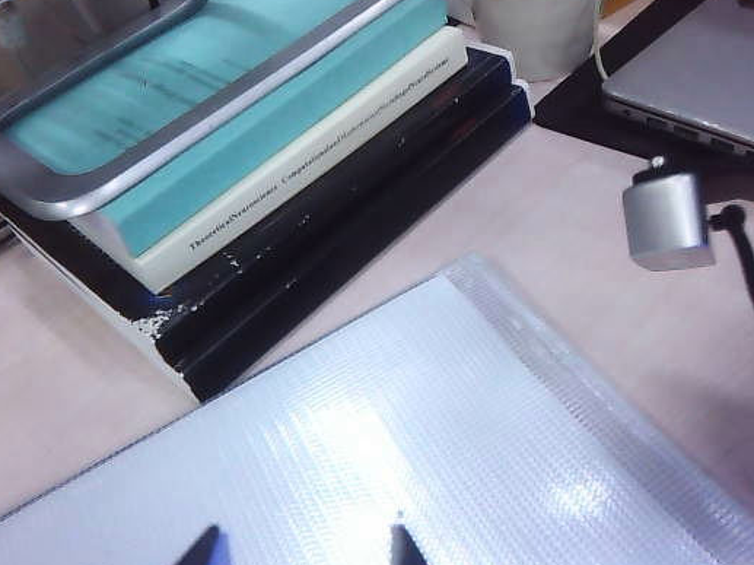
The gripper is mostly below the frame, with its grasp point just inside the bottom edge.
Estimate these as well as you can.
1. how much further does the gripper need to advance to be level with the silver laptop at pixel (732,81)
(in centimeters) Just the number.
35.1
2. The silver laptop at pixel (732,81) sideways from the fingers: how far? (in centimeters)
right: 22.6
